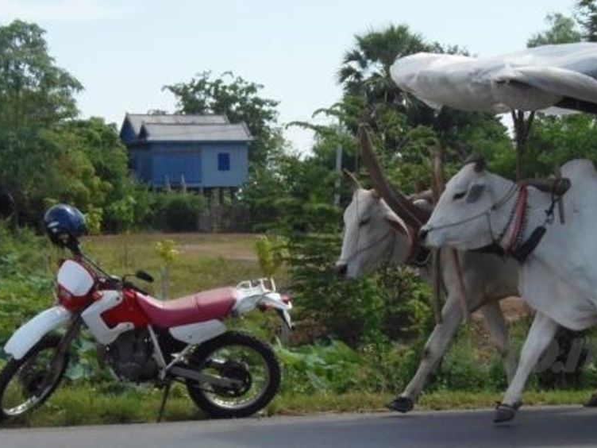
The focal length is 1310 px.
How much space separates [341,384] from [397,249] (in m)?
1.42

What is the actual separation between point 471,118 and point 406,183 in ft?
54.3

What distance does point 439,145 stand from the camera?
10.2 meters

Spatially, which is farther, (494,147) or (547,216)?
(494,147)

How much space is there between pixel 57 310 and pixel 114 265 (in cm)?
2020

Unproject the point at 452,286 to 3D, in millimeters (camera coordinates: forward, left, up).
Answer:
(9694, -1136, -461)

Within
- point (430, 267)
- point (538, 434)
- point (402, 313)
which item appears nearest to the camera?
point (538, 434)

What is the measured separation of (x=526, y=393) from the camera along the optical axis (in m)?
10.2

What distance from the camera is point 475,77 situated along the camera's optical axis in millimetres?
8749

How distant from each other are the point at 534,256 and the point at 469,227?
478 millimetres

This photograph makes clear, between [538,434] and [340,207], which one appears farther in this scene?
[340,207]

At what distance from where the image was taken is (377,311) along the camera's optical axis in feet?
45.8

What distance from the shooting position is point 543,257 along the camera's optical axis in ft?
28.9

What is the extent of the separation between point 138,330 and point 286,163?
6.10 m

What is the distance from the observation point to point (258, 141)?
7507 cm

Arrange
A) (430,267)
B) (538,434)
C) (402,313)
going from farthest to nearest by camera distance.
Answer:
(402,313) → (430,267) → (538,434)

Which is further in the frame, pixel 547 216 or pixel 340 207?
pixel 340 207

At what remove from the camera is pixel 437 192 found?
9.55 metres

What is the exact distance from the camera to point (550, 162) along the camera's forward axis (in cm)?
1356

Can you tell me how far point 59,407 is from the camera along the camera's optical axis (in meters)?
9.09

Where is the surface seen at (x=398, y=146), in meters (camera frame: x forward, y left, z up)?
(15.29, -1.17, 0.90)

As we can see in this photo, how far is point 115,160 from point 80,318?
44975 millimetres

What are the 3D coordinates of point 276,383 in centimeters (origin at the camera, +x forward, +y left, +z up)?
(926, 15, -112)
